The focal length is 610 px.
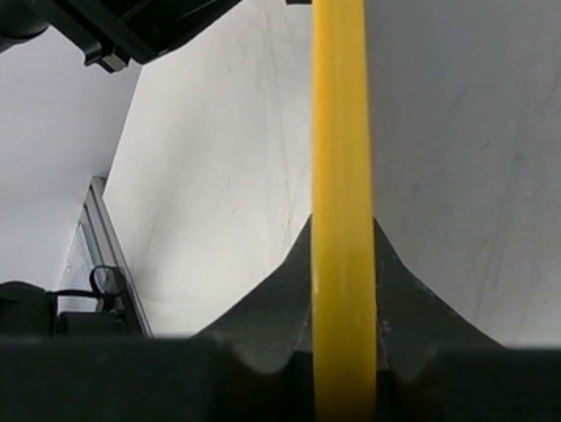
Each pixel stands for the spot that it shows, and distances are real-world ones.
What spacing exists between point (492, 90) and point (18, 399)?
278 mm

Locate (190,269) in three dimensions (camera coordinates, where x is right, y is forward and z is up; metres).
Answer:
(-0.078, 0.562, -0.050)

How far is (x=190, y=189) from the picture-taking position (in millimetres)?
588

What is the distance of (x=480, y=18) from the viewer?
0.955ft

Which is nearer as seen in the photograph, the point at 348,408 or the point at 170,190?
the point at 348,408

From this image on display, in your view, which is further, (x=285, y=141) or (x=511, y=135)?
(x=285, y=141)

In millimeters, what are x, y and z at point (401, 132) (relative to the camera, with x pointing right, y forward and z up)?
(68, 334, 44)

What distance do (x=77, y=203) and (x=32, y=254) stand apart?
9.9 cm

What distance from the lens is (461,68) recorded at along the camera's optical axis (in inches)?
11.79

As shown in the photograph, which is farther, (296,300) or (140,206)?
(140,206)

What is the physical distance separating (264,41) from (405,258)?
0.825 ft

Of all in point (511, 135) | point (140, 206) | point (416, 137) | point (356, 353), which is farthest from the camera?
point (140, 206)

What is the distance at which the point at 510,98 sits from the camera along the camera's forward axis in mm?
270

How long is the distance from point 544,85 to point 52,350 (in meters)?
0.260

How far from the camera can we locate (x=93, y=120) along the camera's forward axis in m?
0.850

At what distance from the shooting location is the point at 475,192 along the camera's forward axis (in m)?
0.283

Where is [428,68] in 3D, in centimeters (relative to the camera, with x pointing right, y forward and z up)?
(8.0, 32.1, 7.7)

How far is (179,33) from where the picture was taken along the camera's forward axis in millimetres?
260

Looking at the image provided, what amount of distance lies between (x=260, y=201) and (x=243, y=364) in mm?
421

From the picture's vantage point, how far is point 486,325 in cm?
26.9

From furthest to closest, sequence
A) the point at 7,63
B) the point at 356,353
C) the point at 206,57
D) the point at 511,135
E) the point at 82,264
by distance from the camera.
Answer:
the point at 82,264
the point at 7,63
the point at 206,57
the point at 511,135
the point at 356,353

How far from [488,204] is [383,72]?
4.66 inches

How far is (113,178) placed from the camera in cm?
82.5
